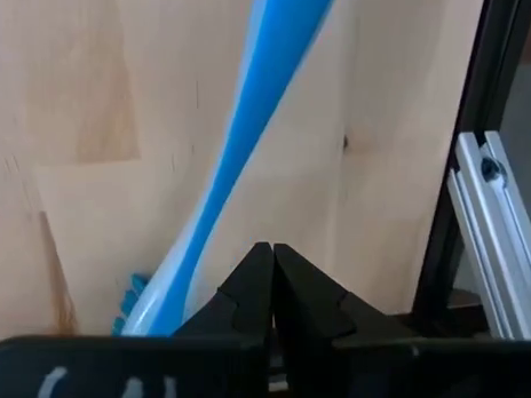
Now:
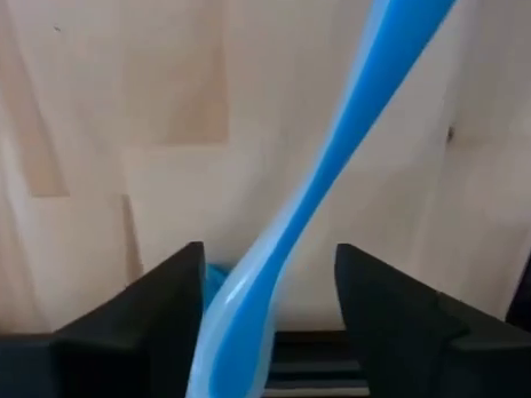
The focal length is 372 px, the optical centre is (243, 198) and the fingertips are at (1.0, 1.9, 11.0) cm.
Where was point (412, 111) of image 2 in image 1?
[309, 122]
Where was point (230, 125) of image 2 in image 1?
[140, 139]
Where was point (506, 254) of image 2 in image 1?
[407, 245]
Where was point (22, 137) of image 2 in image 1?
out of view
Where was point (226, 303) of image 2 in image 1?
[144, 313]
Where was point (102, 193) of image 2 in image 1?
[16, 212]
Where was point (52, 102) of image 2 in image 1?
out of view
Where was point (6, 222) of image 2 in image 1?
out of view
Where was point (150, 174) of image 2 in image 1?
[65, 190]
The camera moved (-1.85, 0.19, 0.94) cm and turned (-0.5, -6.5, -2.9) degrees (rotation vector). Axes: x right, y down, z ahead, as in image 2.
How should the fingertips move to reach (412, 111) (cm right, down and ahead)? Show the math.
Match in image 1: (309, 122)
Lens distortion: small
Without the rotation = (309, 122) rotated by (0.5, 6.5, 2.9) degrees = (358, 121)
Shift in x = 358 − 412 = -54 px
Pixels from centre = 358 − 243 = 115 px
Depth = (focal length × move right − pixels from centre × move ahead) ÷ shift = (372 × (-1.85) − 115 × 0.94) ÷ (-54) = (-688.2 − 108.1) ÷ (-54) = -796.3 ÷ (-54) = 14.7 cm
Right of the camera = (x − centre x) × depth ÷ focal length = (412 − 243) × 14.7 ÷ 372 = 6.7 cm
Down from the camera = (y − centre y) × depth ÷ focal length = (111 − 198) × 14.7 ÷ 372 = -3.4 cm
From the fingertips = (right, down, depth) − fingertips = (6.7, -3.4, 14.7) − (1.0, 1.9, 11.0) = (5.7, -5.3, 3.7) cm
Between the fingers? no
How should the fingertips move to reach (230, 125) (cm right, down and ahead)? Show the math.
Match in image 1: (140, 139)
Lens distortion: small
Without the rotation = (140, 139) rotated by (0.5, 6.5, 2.9) degrees = (187, 133)
Shift in x = 187 − 230 = -43 px
Pixels from centre = 187 − 243 = -56 px
Depth = (focal length × move right − pixels from centre × move ahead) ÷ shift = (372 × (-1.85) − (-56) × 0.94) ÷ (-43) = (-688.2 − (-52.64)) ÷ (-43) = -635.56 ÷ (-43) = 14.8 cm
Right of the camera = (x − centre x) × depth ÷ focal length = (230 − 243) × 14.8 ÷ 372 = -0.5 cm
Down from the camera = (y − centre y) × depth ÷ focal length = (125 − 198) × 14.8 ÷ 372 = -2.9 cm
From the fingertips = (right, down, depth) − fingertips = (-0.5, -2.9, 14.8) − (1.0, 1.9, 11.0) = (-1.5, -4.8, 3.8) cm
Between the fingers? no
